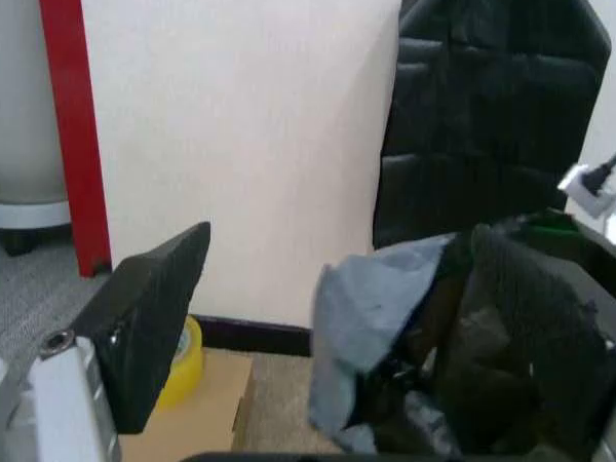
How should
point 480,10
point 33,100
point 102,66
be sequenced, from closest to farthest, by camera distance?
point 480,10 < point 102,66 < point 33,100

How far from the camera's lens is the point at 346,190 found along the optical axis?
549 millimetres

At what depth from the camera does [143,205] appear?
0.58 meters

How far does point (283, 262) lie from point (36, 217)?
0.67m

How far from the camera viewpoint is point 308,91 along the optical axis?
51.2cm

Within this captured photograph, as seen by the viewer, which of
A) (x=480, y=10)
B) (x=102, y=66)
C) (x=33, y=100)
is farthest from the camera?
(x=33, y=100)

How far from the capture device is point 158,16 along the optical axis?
1.638 feet

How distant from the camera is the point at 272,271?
1.959 feet

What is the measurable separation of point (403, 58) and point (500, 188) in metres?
0.21

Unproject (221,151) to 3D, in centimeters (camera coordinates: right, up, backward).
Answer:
(-14.0, 9.7, -54.7)

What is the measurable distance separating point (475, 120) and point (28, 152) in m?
0.94

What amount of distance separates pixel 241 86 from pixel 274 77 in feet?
0.17

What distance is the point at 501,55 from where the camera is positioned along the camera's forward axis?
452mm

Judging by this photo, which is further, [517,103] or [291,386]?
[291,386]

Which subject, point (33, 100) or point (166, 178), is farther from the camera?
point (33, 100)

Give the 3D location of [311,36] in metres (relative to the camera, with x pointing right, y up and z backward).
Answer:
(0.006, 0.215, -0.491)

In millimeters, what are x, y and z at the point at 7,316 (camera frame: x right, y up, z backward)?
(-632, -135, -706)

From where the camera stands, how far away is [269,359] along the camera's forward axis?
64.5 centimetres

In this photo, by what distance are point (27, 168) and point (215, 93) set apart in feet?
1.89

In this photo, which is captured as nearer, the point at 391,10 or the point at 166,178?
the point at 391,10

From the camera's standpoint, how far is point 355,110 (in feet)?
1.69

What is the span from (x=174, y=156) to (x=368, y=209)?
1.081 feet

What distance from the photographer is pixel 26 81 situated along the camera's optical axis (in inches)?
28.66
